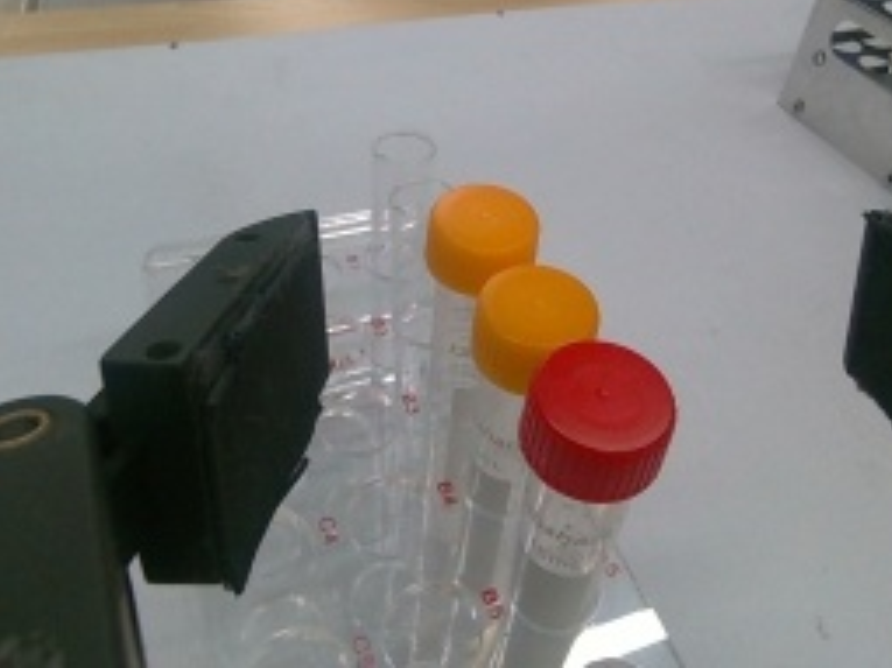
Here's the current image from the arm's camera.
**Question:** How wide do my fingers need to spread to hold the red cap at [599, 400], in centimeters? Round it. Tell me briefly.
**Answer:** To grasp the red cap at [599, 400], the gripper must open about 2 centimeters.

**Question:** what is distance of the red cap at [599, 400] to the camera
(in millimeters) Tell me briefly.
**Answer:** Seen from the camera, the red cap at [599, 400] lies at a depth of 104 millimeters.

